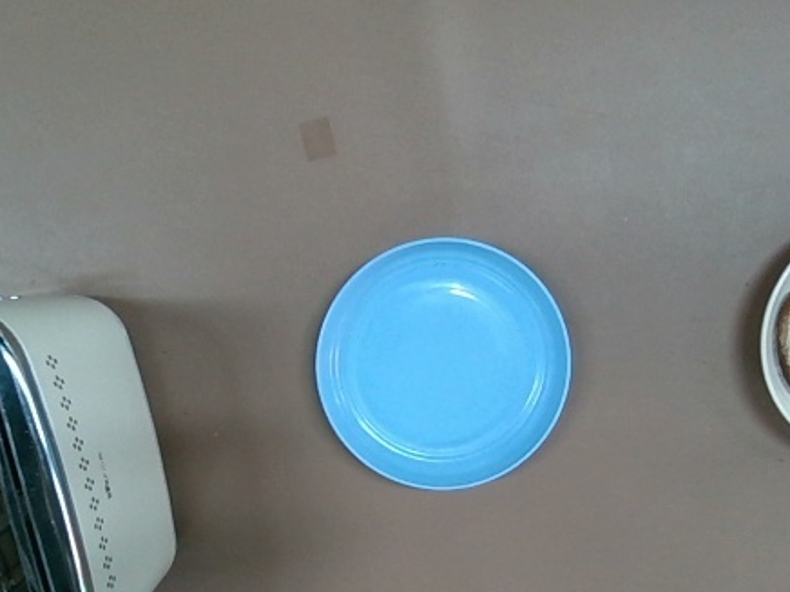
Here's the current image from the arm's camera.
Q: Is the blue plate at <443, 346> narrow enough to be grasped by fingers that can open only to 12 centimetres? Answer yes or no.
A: no
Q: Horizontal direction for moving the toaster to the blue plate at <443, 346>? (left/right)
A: right
